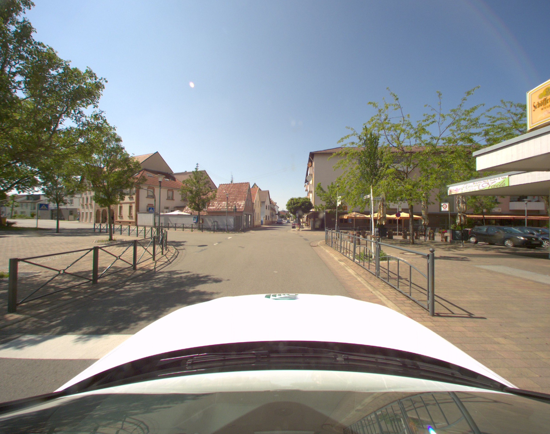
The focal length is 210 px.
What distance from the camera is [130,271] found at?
652 cm

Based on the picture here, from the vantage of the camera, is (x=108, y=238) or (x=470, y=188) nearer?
(x=470, y=188)

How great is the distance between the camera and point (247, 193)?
33507 mm

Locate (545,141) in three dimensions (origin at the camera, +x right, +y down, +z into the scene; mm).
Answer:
(4901, -1340, 3780)

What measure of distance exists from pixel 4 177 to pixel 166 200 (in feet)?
118

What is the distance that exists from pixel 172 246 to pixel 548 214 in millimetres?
17549

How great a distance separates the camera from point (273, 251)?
1030 cm

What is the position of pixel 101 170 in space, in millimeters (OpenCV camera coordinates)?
(-12586, -3216, 14628)

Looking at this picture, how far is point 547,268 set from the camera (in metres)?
5.86

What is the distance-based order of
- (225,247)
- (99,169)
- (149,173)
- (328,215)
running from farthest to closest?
1. (149,173)
2. (328,215)
3. (99,169)
4. (225,247)

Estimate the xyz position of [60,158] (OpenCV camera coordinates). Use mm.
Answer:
(-6451, -1681, 6084)

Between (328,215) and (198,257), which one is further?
(328,215)

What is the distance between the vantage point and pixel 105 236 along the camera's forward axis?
17.8m

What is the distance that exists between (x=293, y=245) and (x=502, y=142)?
1003 cm

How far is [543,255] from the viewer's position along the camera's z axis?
836 centimetres

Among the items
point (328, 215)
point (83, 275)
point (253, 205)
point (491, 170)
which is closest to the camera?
point (491, 170)

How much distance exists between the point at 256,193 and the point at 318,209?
15632 mm

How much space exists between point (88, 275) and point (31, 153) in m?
3.59

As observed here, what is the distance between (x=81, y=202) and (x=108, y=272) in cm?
5848

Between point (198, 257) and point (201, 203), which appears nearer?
point (198, 257)

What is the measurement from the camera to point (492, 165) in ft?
15.5

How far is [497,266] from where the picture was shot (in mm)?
6187

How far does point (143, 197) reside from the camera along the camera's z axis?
35416 mm
